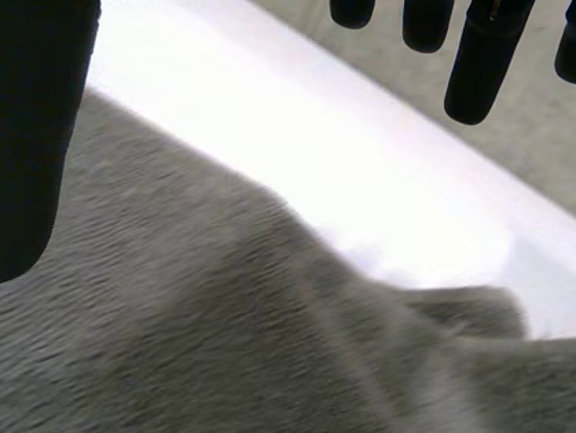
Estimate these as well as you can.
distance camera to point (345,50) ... 25.5 inches
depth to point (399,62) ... 24.4 inches
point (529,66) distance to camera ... 21.6 inches
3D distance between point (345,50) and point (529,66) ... 8.3 inches
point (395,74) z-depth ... 24.6 inches
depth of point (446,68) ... 23.4 inches
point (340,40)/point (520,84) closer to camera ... Point (520,84)
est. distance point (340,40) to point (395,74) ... 3.1 inches
